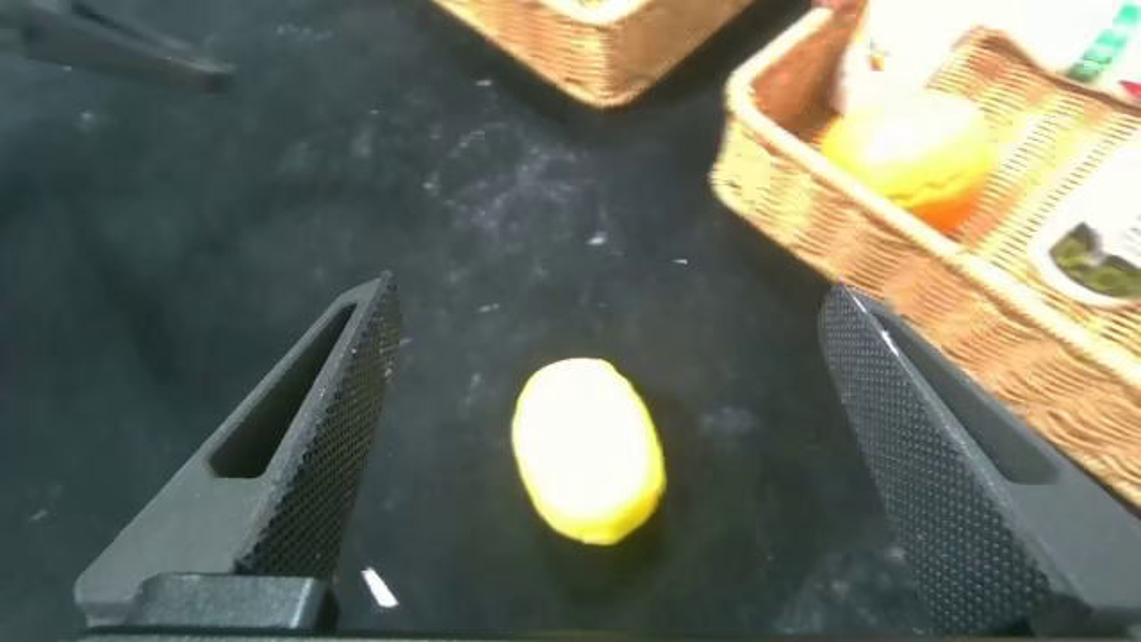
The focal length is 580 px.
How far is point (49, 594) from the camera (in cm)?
28.4
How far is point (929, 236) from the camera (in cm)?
24.1
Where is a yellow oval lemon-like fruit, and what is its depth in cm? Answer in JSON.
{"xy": [583, 436], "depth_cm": 24.4}
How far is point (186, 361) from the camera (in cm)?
33.3
